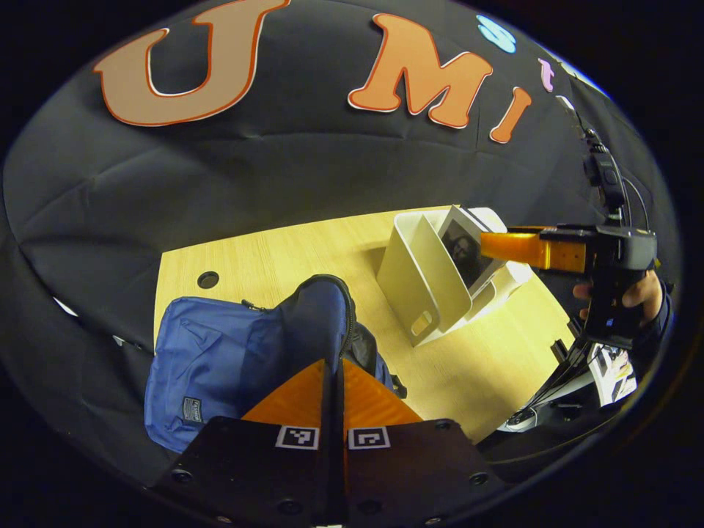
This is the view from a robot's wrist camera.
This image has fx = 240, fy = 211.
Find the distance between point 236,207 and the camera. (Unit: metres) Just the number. 0.507
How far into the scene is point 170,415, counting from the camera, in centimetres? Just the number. 18.8
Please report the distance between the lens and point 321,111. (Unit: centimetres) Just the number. 35.3
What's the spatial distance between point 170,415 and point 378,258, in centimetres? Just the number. 61.1
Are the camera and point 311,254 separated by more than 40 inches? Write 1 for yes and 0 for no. 0
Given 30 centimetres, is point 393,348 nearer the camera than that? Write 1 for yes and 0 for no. 0
